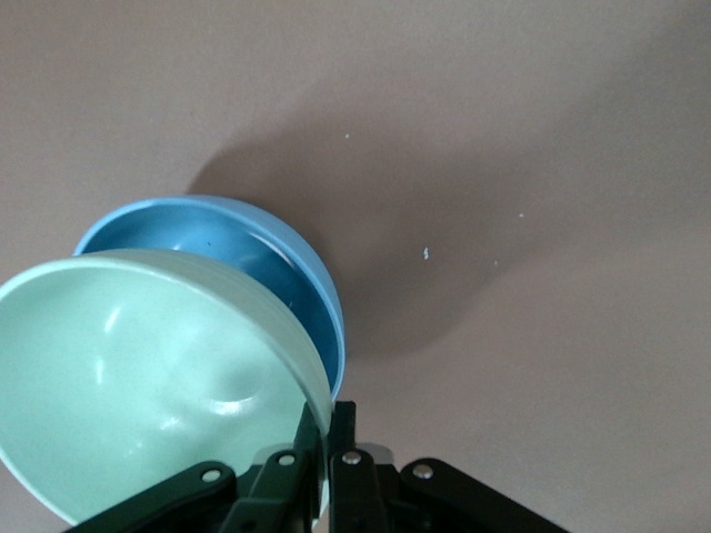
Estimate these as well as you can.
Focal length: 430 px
How far is the green bowl near (144, 376) from me, looking through this camera? No need to be exact. Answer: Roughly 19 cm from the viewpoint.
Can you tell how far pixel (403, 420) is from the camera? No need to be exact. Answer: Approximately 26 cm.
Any idea how far pixel (167, 394) is from pixel (89, 146)? No need to be exact. Answer: About 13 cm.
